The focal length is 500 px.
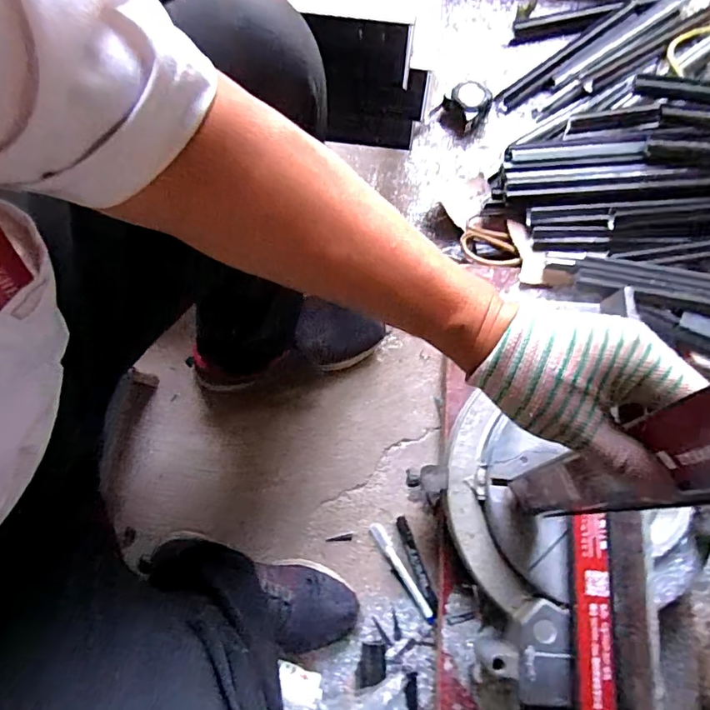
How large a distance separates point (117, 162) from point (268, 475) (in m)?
0.550

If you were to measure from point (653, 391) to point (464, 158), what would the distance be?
67.6cm

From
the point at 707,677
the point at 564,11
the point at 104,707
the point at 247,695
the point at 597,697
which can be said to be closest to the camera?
the point at 104,707

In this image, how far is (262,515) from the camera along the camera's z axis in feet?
2.353

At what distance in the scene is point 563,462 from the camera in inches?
16.14

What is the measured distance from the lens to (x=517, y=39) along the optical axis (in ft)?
2.905

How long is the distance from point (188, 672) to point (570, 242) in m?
0.723

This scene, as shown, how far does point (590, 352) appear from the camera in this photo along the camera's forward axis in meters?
0.271

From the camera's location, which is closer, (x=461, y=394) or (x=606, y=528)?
(x=606, y=528)

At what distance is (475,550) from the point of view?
2.024 ft

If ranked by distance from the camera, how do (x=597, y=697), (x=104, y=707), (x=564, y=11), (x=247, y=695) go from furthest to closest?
(x=564, y=11) → (x=597, y=697) → (x=247, y=695) → (x=104, y=707)

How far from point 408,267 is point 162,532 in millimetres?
596

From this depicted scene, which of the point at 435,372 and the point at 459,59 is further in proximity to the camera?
the point at 459,59

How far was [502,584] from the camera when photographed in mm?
612

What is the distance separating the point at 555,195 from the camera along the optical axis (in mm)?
756

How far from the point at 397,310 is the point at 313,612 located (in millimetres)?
496

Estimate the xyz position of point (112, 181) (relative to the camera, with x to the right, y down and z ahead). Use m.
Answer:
(-0.127, -0.091, 0.262)

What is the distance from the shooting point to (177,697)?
0.293m

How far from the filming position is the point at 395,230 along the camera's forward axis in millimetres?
297

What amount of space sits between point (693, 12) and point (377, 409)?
88.3 cm

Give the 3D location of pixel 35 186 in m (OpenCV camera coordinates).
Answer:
(-0.160, -0.085, 0.252)

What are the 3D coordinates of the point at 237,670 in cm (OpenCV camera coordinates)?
(-7.5, 19.9, 31.7)

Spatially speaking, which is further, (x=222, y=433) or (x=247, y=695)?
(x=222, y=433)
